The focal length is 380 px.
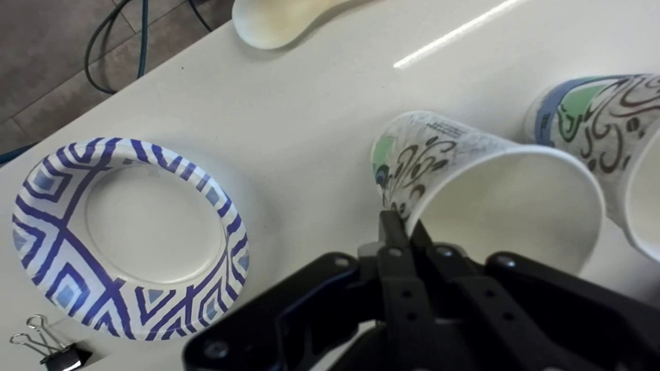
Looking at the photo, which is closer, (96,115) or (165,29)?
(96,115)

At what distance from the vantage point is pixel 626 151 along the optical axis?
0.155m

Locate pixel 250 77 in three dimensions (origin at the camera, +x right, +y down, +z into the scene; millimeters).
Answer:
(-53, -72, 244)

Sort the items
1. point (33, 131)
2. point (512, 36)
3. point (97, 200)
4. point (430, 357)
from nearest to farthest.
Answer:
point (430, 357) → point (512, 36) → point (97, 200) → point (33, 131)

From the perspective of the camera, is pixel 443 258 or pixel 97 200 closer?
pixel 443 258

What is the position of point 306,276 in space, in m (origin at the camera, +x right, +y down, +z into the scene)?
(-0.008, 0.026, 0.112)

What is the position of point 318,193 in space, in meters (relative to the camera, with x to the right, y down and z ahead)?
(-0.010, 0.004, 0.275)

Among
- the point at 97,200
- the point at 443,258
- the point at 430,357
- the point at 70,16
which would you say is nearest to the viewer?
the point at 430,357

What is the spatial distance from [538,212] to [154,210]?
246 mm

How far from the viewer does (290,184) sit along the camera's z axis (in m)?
0.272

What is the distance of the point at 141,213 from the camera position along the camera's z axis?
10.84 inches

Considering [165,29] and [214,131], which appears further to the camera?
[165,29]

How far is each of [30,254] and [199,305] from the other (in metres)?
0.114

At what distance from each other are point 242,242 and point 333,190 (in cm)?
7.3

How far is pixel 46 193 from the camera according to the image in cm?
24.0

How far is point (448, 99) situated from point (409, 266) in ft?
0.544

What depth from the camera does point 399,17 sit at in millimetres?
232

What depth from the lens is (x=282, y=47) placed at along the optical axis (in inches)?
9.35

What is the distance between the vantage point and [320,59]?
9.45 inches

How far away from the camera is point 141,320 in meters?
0.278

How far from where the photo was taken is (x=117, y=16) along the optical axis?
37.18 inches

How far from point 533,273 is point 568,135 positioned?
12.0cm

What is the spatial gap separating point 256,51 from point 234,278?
5.91 inches
